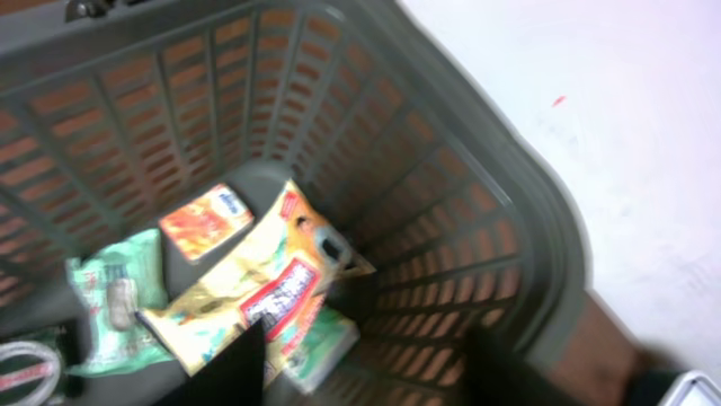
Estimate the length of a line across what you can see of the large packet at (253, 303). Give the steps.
Physical size ≈ 17.9 cm
Endpoints: (183, 366), (335, 231)
Size in the image = √((335 − 183)² + (366 − 231)²) = 203 px
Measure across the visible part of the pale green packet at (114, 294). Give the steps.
Physical size ≈ 11.6 cm
Endpoints: (111, 245), (121, 374)
Size in the image = √((121 − 111)² + (374 − 245)²) = 129 px
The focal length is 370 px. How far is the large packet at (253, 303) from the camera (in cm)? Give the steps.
Distance from the camera = focal length × physical size / size in the image = 370 × 17.9 / 203 = 32.6 cm
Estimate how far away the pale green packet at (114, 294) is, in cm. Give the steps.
Distance from the camera = focal length × physical size / size in the image = 370 × 11.6 / 129 = 33.3 cm
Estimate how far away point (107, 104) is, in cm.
21.7
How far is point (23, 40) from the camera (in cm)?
15.9
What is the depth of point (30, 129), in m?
0.193
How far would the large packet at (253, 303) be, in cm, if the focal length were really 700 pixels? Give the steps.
Distance from the camera = focal length × physical size / size in the image = 700 × 17.9 / 203 = 61.7 cm
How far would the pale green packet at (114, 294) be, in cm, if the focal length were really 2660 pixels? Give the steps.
Distance from the camera = focal length × physical size / size in the image = 2660 × 11.6 / 129 = 239.2 cm
